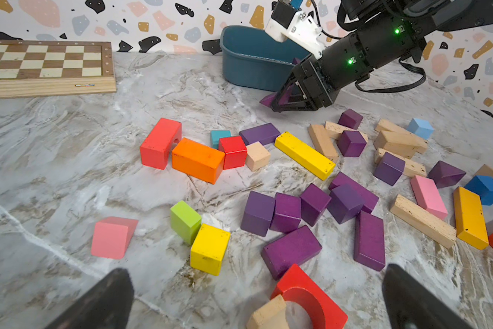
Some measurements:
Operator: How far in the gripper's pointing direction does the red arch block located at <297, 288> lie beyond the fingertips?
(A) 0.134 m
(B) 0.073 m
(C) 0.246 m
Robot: B
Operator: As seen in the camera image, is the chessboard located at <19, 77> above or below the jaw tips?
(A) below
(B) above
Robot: B
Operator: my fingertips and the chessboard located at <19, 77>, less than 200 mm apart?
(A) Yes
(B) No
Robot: B
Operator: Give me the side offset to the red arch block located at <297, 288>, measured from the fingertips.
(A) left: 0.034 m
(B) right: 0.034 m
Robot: B
